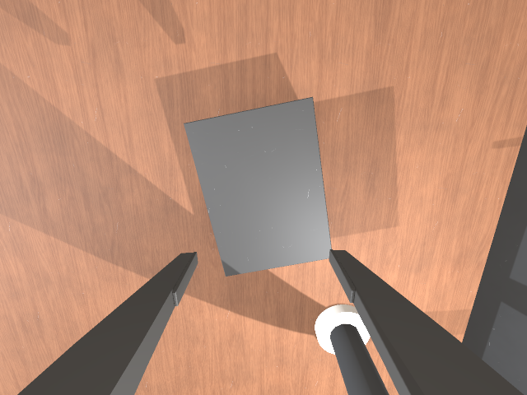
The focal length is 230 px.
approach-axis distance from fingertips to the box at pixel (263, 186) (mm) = 131
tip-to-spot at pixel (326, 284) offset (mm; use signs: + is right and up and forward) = [+106, -175, +199]
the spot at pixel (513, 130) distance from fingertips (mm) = 406
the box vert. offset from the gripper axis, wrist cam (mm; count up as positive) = +9
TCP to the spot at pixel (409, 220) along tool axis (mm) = 202
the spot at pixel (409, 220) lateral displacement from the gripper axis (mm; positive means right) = +224
